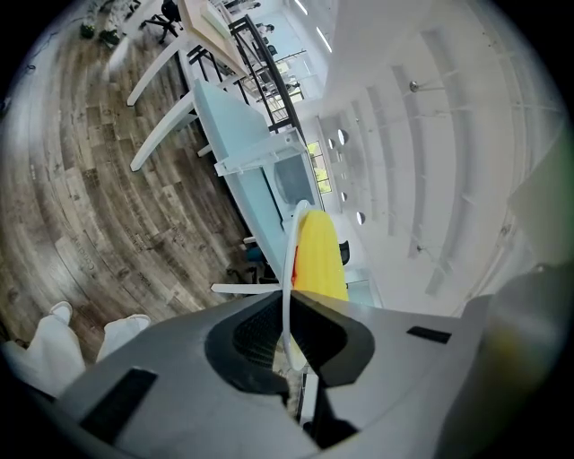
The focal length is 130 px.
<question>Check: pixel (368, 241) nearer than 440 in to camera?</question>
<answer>yep</answer>
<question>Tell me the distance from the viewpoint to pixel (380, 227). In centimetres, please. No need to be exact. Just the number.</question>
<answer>549</answer>
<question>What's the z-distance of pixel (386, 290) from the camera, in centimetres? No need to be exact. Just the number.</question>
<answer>410</answer>
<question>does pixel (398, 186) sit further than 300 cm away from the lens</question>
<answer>yep</answer>
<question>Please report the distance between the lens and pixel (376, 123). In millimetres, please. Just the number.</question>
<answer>3352</answer>
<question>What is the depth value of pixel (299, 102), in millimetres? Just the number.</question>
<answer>3871</answer>
